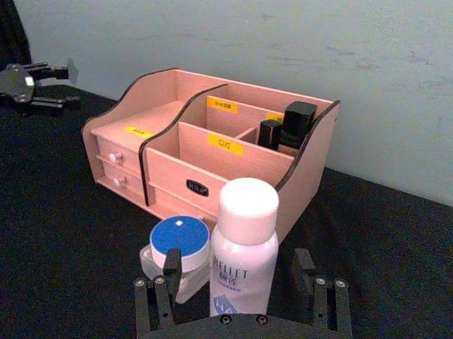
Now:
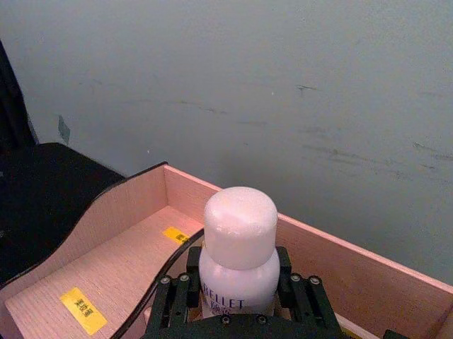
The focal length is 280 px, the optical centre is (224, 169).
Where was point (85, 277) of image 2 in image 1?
[135, 123]
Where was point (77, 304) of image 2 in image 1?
[134, 130]
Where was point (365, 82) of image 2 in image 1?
[301, 11]
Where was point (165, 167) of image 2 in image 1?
[176, 70]
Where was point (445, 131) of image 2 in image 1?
[341, 37]
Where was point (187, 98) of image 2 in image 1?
[188, 31]
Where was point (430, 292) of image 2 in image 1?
[323, 106]
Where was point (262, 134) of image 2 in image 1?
[241, 52]
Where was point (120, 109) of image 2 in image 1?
[131, 45]
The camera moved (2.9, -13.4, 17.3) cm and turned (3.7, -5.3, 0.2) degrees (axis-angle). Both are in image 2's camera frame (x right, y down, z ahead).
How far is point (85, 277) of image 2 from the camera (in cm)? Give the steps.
Same point in image 1: (135, 123)
Lens distortion: small
With the camera's turn undone = (135, 123) rotated by (-3.7, 5.3, -0.2) degrees = (163, 143)
Shift in y = 143 - 277 = -134 px
Pixels from centre = 143 - 169 = -26 px
Depth = (focal length · move down - pixels from centre · move ahead) / shift = (280 · (-13.4) - (-26) · 17.3) / (-134) = (-3752 - (-449.8)) / (-134) = -3302.2 / (-134) = 24.6 cm
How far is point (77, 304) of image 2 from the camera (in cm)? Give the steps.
Same point in image 1: (134, 130)
Lens distortion: small
With the camera's turn undone = (134, 130) rotated by (-3.7, 5.3, -0.2) degrees = (162, 149)
Shift in y = 149 - 304 = -155 px
Pixels from centre = 149 - 169 = -20 px
Depth = (focal length · move down - pixels from centre · move ahead) / shift = (280 · (-13.4) - (-20) · 17.3) / (-155) = (-3752 - (-346)) / (-155) = -3406 / (-155) = 22.0 cm
